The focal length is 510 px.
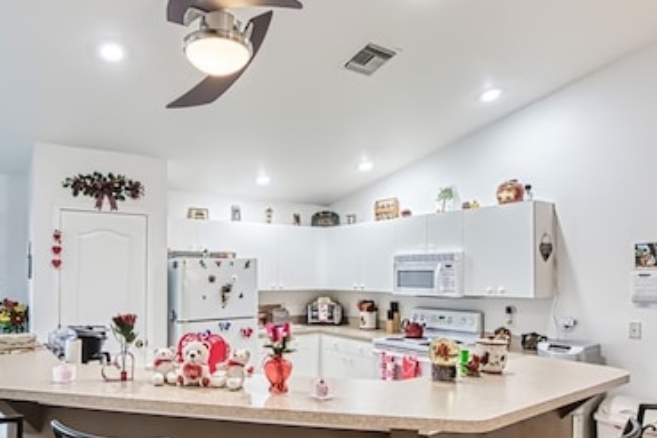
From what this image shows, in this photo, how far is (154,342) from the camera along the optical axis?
4.34 m

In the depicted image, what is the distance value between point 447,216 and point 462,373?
8.36 feet

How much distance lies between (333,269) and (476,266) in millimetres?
1967

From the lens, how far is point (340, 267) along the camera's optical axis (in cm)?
596

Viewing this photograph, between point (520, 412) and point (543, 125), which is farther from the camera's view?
point (543, 125)

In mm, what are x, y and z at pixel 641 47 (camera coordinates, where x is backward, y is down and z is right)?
(-3967, -1187, 2160)

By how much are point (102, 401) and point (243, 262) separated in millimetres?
3255

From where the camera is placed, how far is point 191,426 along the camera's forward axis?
74.5 inches

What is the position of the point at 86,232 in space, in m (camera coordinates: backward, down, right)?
(-4.00, 0.11, -2.02)

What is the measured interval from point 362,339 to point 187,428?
135 inches

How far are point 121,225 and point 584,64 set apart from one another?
3.82 meters

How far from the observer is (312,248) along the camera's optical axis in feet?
20.1

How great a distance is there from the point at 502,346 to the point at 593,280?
6.80 feet

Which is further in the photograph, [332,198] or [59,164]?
[332,198]

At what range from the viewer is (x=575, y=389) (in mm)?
2126

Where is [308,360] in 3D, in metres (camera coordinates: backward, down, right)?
(-5.56, 1.58, -0.24)

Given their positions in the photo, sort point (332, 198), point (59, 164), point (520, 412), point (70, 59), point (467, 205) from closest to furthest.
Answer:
point (520, 412), point (70, 59), point (59, 164), point (467, 205), point (332, 198)

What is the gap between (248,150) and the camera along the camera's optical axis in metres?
4.62

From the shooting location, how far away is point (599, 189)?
4144 mm

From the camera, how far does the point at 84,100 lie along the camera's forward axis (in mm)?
3436

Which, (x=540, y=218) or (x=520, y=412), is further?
(x=540, y=218)

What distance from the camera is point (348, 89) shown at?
3850mm

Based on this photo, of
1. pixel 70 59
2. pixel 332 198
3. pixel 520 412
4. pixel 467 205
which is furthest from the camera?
pixel 332 198
